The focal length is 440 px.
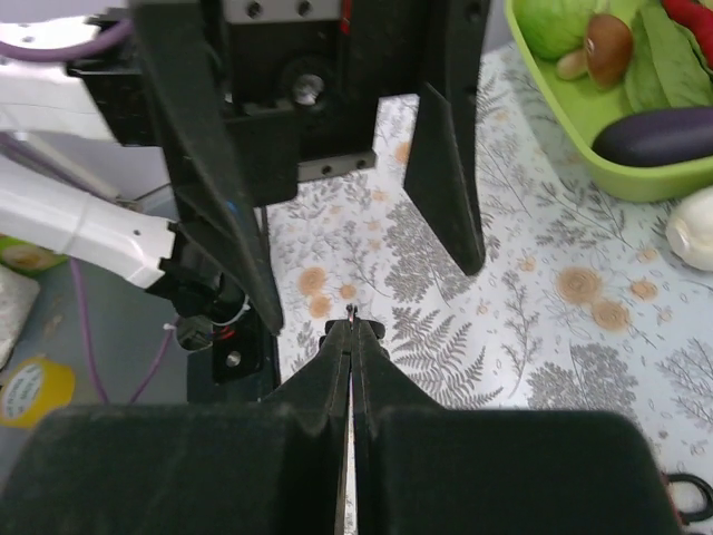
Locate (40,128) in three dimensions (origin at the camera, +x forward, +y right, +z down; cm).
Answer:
(28.0, -20.5, -9.3)

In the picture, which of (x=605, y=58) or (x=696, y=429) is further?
(x=605, y=58)

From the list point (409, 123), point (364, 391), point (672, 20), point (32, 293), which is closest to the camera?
point (364, 391)

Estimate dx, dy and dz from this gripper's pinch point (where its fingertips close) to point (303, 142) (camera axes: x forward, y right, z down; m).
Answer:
(0.063, -0.024, -0.082)

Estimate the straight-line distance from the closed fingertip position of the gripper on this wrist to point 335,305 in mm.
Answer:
378

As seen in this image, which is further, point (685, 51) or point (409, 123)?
point (409, 123)

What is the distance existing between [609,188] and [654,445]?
0.233 m

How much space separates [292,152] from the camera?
20.5cm

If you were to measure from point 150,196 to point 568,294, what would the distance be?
706 millimetres

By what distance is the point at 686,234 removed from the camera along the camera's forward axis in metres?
0.358

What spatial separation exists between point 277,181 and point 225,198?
0.192 feet

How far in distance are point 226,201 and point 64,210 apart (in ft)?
1.044

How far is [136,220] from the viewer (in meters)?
0.437

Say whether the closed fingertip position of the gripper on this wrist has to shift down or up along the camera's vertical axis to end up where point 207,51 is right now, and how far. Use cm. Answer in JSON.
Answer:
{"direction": "up", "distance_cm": 9.5}

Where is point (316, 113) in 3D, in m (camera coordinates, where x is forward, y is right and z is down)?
(0.207, -0.019, -0.075)

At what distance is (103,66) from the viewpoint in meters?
0.245

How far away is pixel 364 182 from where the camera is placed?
59.8cm

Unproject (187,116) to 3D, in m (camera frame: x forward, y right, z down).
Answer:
(0.150, -0.058, -0.054)

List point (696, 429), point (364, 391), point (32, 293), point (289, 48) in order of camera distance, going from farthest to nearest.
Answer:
point (32, 293) → point (696, 429) → point (289, 48) → point (364, 391)

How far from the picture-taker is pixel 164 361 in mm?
597

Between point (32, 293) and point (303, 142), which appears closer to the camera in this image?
point (303, 142)

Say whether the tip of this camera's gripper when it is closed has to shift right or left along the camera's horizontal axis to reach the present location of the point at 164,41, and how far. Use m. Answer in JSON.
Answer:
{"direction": "left", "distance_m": 0.060}

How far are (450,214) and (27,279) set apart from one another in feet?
2.832

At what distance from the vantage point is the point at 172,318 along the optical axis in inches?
24.79

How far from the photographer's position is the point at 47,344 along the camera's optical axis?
2.356 ft

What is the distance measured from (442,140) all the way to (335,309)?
34.8 cm

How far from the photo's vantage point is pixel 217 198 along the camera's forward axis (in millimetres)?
158
